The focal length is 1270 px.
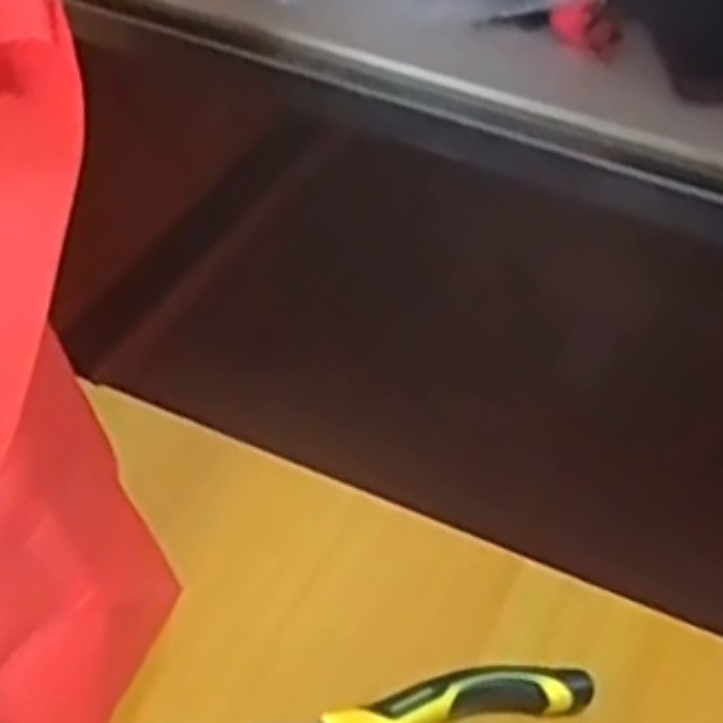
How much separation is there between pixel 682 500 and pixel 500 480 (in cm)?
16.2

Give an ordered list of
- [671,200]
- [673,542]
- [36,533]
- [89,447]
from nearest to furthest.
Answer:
[36,533], [89,447], [671,200], [673,542]

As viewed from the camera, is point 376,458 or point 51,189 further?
point 376,458

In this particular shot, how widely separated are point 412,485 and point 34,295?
794 millimetres

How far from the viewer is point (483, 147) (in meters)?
0.666

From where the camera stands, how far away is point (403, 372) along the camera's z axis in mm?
1046

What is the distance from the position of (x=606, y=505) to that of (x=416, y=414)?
0.181 metres

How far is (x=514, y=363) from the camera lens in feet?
3.241

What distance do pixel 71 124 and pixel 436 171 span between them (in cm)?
37.1

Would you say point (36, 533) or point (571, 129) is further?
point (571, 129)

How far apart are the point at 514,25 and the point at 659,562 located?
612mm

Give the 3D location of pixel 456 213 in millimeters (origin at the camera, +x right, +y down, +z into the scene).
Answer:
(61, -95, 812)

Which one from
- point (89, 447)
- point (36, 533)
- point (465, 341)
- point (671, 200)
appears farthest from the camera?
point (465, 341)

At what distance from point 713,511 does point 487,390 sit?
0.680ft

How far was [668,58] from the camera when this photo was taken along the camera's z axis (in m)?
0.665

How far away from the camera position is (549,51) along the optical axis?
68.6cm

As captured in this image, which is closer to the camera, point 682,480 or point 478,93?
point 478,93

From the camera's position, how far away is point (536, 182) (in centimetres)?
67.7

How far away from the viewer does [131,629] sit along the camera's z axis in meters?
0.436

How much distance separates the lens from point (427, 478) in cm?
115.3

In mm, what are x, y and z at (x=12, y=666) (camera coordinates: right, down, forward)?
(-110, 96, 394)

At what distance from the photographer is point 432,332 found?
0.992 meters

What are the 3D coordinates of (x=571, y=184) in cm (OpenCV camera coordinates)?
(10.9, -9.2, 66.6)
